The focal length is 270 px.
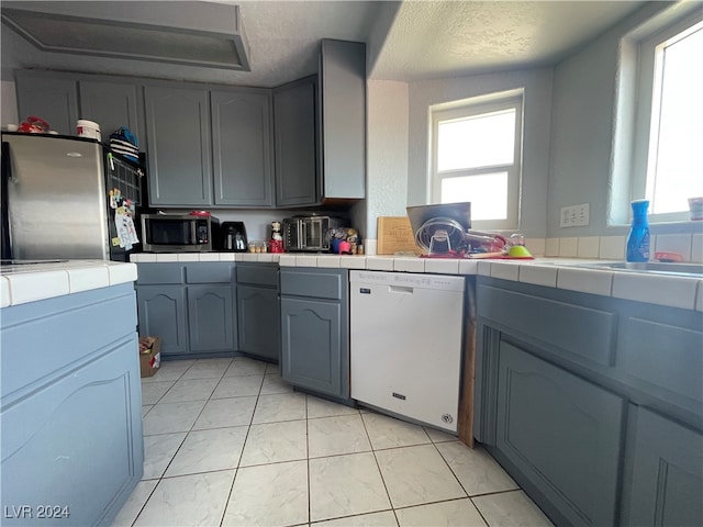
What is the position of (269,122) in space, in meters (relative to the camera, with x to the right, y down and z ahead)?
(-0.73, -1.27, 2.44)

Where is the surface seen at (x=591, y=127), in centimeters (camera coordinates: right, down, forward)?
(126, -71, 142)

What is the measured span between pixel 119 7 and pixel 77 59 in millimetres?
929

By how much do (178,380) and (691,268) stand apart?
2.71 metres

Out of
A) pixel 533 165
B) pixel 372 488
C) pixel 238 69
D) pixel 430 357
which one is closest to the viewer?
pixel 372 488

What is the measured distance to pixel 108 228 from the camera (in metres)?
1.83

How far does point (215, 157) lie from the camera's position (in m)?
2.43

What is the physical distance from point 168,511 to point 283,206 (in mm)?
2085

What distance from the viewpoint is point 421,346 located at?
1272 mm

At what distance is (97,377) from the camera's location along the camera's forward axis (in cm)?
76

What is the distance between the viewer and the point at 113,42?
68.4 inches

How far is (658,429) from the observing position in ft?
1.85

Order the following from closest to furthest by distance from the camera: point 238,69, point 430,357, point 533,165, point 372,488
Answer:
point 372,488, point 430,357, point 533,165, point 238,69

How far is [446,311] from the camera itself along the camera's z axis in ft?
3.94

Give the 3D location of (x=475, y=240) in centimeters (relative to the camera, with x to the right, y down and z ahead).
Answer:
(65, -12, 142)

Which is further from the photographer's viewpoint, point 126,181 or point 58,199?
point 126,181

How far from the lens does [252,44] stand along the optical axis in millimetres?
1856

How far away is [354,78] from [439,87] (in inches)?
23.0

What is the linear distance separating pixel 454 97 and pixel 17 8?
2513mm

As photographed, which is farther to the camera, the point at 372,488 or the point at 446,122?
the point at 446,122

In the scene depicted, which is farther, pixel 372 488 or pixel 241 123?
pixel 241 123

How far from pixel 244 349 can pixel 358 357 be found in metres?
1.23

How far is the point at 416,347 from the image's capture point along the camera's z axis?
1284 mm
